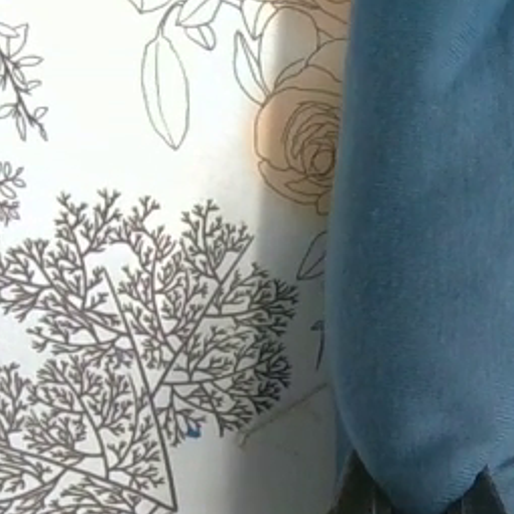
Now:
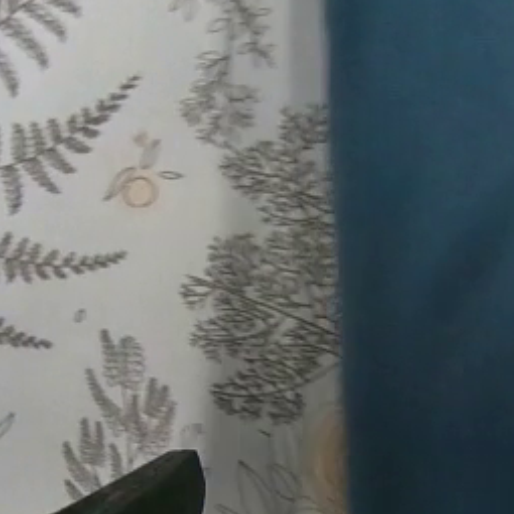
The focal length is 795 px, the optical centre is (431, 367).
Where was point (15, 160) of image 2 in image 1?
out of view
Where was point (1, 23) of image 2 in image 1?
out of view
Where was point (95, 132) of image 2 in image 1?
out of view
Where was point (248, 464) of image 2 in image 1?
out of view
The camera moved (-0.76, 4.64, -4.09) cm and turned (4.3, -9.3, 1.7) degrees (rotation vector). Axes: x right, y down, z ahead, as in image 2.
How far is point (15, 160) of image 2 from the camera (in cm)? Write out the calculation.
Match in image 1: out of view, so can't triangulate
Depth by eye ≈ 18.9 cm
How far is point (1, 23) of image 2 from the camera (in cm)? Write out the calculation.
Match in image 1: out of view, so can't triangulate
Depth by eye ≈ 18.6 cm
